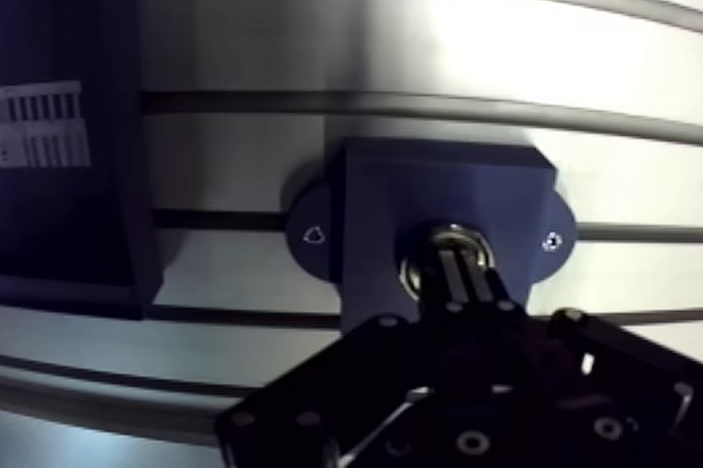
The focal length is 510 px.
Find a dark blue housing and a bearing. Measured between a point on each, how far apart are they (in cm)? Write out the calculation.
Dark blue housing: at (450, 180), depth ~ 17.2 cm
Bearing: at (416, 263), depth ~ 18.1 cm
Gap across the image ~ 3.1 cm
Depth gap = 18.1 - 17.2 = 0.9 cm
Distance = sqrt(gap across the image**2 + depth gap**2) = sqrt(3.1**2 + 0.9**2) = 3.2 cm
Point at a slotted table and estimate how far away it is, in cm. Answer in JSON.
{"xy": [683, 127], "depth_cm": 19.3}
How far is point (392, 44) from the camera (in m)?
0.174
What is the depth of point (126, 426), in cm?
25.3
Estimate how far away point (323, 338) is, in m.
0.234
